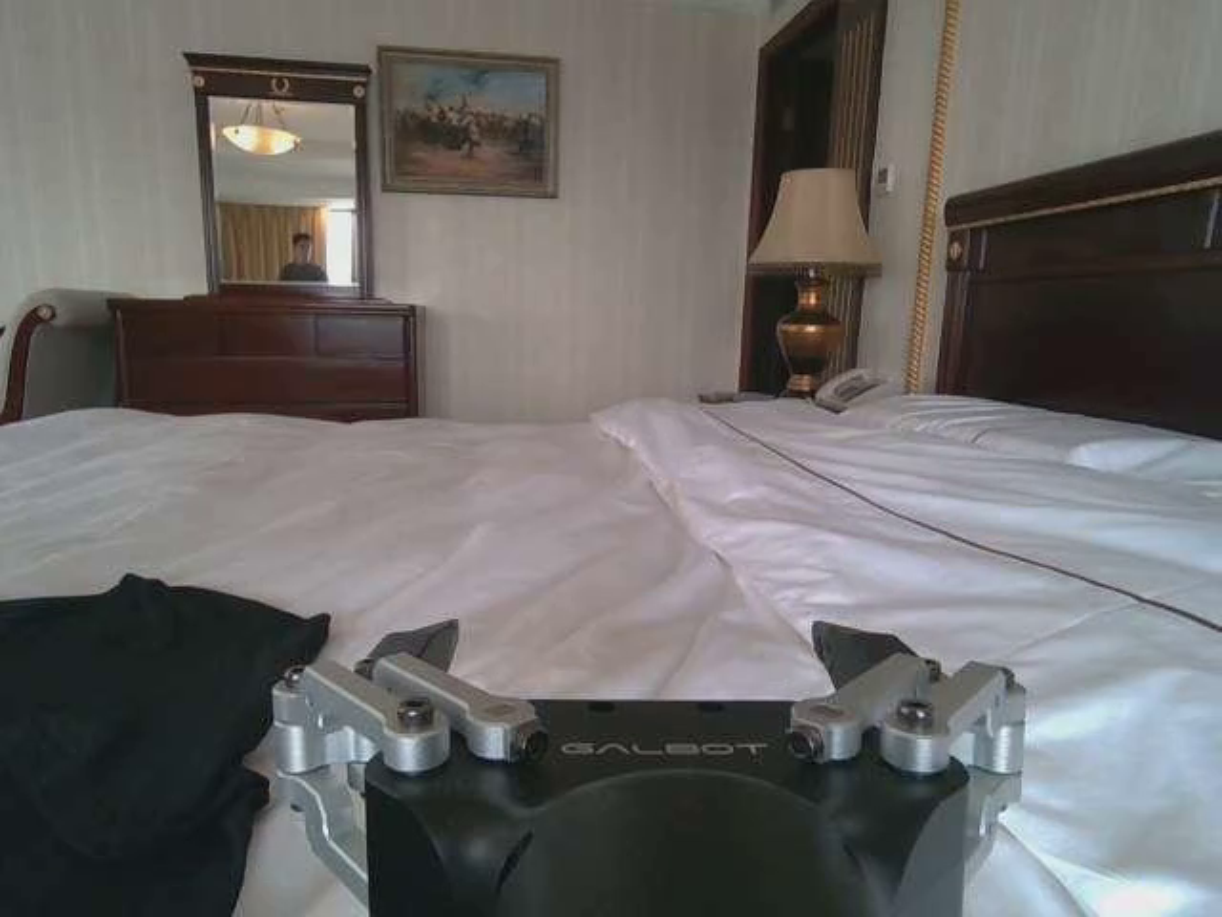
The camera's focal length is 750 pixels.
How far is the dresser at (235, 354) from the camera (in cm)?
288.6
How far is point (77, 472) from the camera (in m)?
1.035
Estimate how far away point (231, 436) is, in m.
1.317
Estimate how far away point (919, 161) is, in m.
2.234
